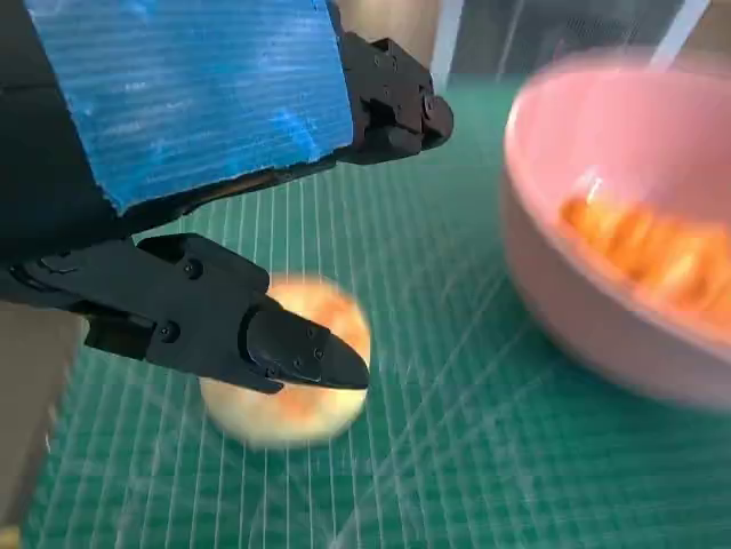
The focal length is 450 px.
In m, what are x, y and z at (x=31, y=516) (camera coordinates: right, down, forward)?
(-0.132, 0.095, 0.177)

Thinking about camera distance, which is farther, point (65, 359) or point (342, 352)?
point (65, 359)

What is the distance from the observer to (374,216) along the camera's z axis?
0.289 metres

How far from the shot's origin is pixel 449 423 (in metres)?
0.211

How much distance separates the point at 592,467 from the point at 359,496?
107mm

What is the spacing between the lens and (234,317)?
0.308ft

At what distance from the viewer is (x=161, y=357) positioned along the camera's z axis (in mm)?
81

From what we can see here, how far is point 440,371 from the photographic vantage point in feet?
0.745

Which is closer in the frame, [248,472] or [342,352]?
[342,352]

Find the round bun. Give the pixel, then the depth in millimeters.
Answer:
(290,416), 176 millimeters

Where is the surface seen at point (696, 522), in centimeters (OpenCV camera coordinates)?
(14.3, 10.5, 19.1)

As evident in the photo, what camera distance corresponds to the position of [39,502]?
0.180 meters

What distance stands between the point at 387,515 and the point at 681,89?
0.885 ft

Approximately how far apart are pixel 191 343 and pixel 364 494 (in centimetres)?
13.6

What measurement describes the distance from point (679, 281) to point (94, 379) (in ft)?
0.924

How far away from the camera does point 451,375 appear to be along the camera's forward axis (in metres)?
0.226

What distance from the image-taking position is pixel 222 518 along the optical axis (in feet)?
0.594

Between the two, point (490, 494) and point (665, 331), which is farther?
point (490, 494)
